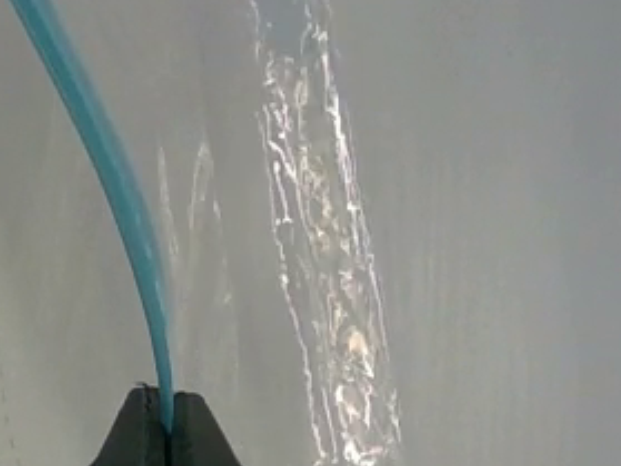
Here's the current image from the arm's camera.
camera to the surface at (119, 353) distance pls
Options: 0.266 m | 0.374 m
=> 0.266 m
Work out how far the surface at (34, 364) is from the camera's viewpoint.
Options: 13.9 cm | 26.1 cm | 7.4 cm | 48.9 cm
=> 26.1 cm
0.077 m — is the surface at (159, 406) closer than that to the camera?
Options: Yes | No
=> No
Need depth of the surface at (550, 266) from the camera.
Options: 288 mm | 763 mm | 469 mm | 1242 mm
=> 288 mm
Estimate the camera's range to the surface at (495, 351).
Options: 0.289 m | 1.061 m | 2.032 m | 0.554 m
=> 0.289 m
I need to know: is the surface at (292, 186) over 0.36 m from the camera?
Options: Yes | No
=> No
